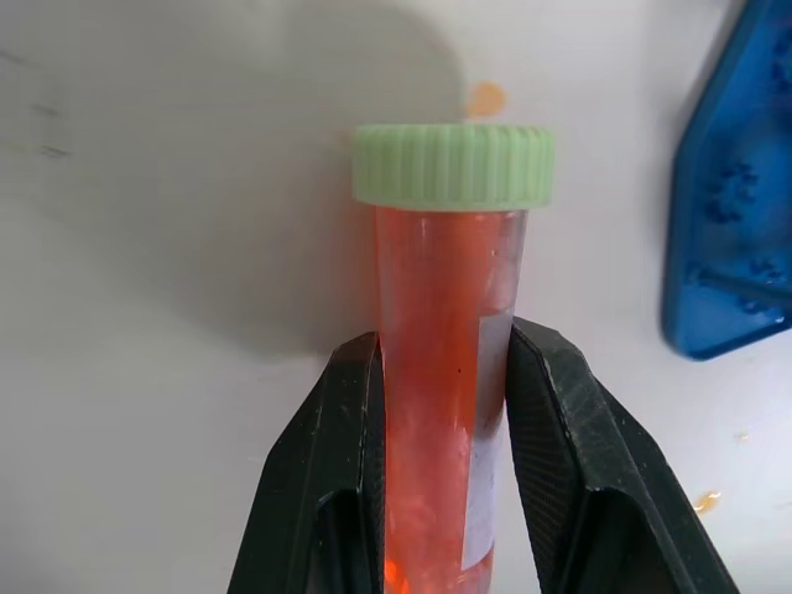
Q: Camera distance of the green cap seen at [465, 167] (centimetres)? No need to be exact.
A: Approximately 7cm
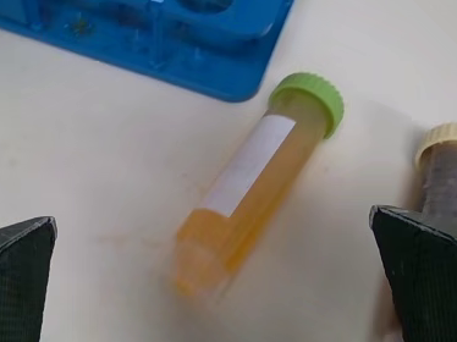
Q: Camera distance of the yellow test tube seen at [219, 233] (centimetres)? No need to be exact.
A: Approximately 18cm
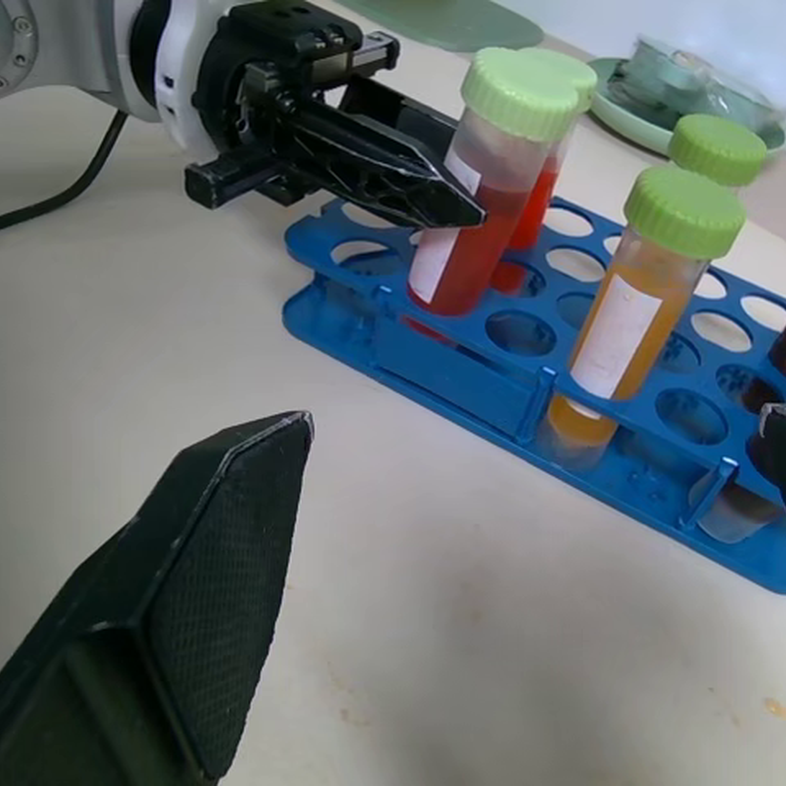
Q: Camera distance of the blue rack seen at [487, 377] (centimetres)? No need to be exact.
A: Approximately 24cm
